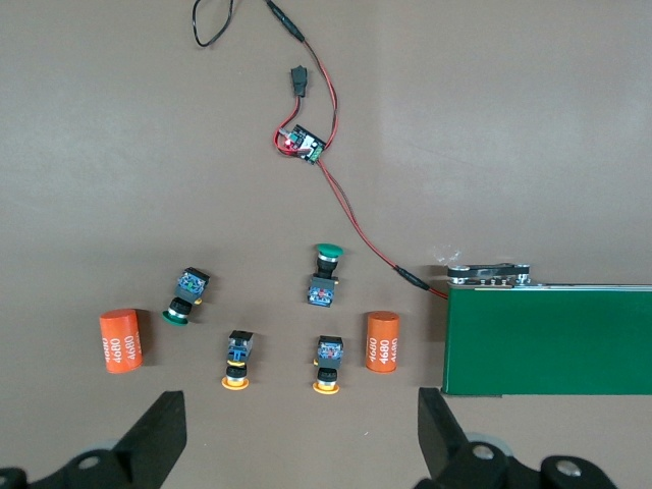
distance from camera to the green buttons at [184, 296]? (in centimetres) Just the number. 55
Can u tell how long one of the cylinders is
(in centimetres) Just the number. 9
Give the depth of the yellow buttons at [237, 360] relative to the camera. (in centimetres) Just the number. 56
